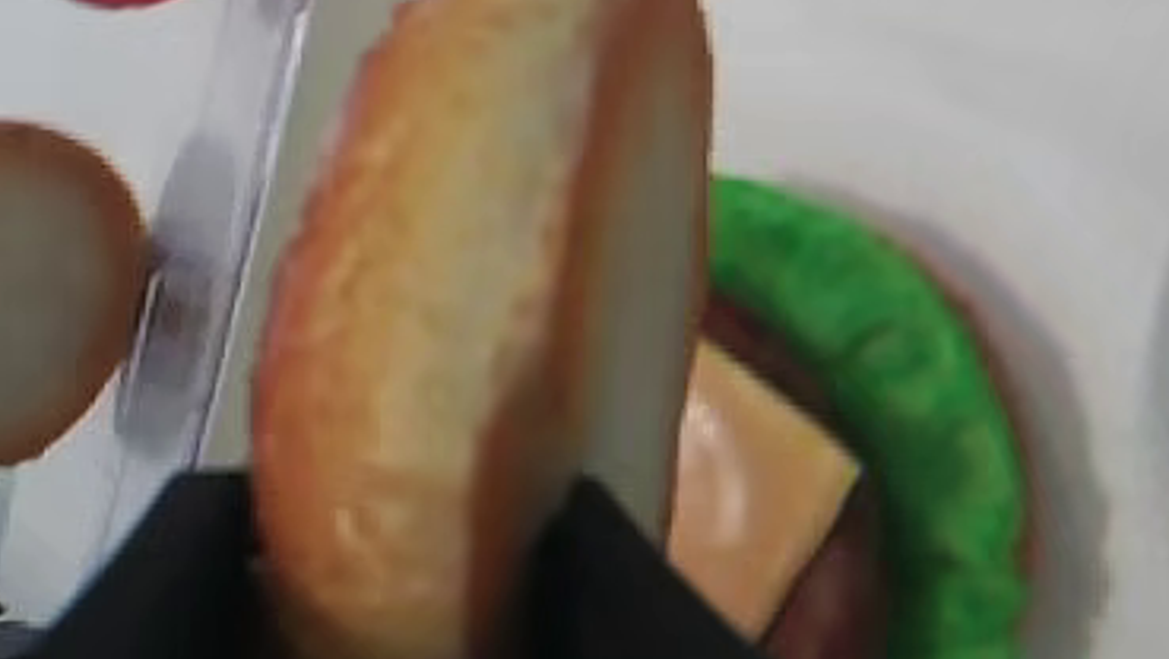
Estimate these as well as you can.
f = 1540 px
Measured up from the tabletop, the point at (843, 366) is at 0.9 in.
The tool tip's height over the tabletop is 7.2 in.
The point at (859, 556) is 1.4 in above the tabletop.
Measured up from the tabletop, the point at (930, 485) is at 0.9 in.
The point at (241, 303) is 0.8 in above the tabletop.
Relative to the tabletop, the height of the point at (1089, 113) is 0.0 in.
